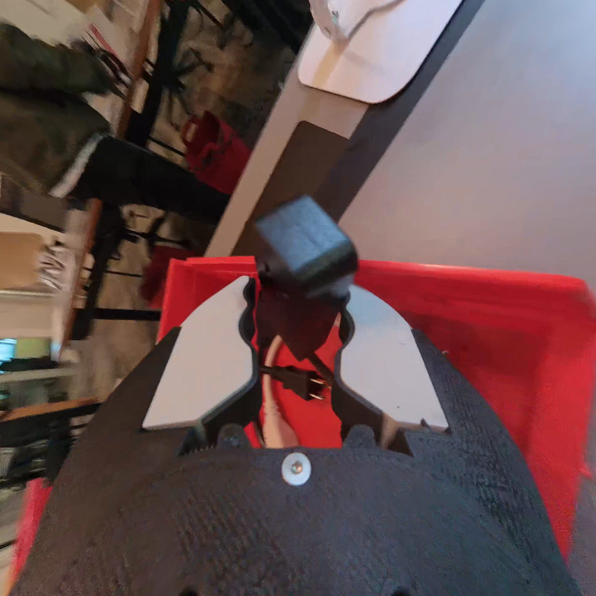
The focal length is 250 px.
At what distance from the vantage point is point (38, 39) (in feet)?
2.20

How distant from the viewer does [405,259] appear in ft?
0.66

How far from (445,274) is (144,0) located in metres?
1.45

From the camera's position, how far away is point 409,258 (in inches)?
7.85

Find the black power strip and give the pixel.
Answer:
(306, 248)

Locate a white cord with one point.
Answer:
[274,413]

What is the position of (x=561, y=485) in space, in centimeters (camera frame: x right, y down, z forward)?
(10.5, 7.5, 10.0)

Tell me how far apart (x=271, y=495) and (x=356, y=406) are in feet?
0.10

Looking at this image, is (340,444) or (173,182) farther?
(173,182)

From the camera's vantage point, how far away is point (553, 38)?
0.510 ft

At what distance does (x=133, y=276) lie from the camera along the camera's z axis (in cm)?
277.2

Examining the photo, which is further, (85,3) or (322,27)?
(85,3)

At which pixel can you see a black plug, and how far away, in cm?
[303, 383], 22.3 cm

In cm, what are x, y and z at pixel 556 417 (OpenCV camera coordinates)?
(10.8, 5.0, 10.4)

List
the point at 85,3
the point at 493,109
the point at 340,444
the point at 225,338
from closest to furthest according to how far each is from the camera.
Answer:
the point at 225,338 → the point at 493,109 → the point at 340,444 → the point at 85,3

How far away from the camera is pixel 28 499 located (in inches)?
16.96

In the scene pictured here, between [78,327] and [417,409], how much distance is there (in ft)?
6.88

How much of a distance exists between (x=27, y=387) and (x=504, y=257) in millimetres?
6076

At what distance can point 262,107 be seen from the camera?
5.217ft

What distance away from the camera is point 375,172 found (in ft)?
0.74

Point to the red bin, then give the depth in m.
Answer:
(467, 322), 0.167 m
